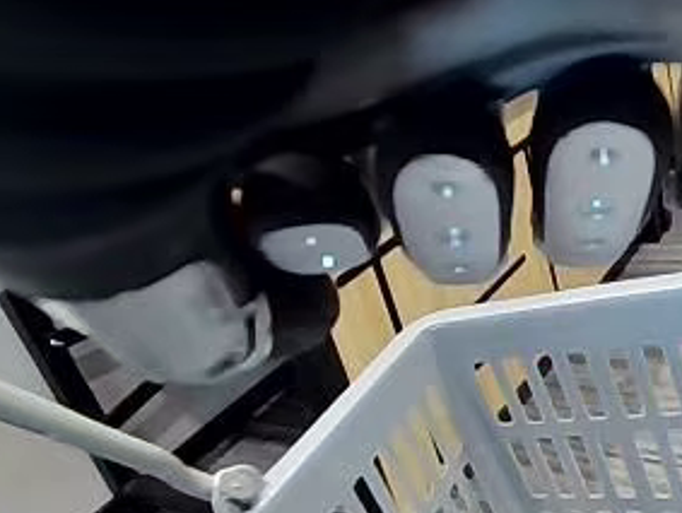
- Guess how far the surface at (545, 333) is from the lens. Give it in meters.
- 0.289 m
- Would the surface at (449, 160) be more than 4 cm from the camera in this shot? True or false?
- True
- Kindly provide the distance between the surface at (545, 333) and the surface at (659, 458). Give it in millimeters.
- 73 mm
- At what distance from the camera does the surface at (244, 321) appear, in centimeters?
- 9.6 cm
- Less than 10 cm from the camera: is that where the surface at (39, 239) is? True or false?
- True
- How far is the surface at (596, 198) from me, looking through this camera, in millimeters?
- 82 mm
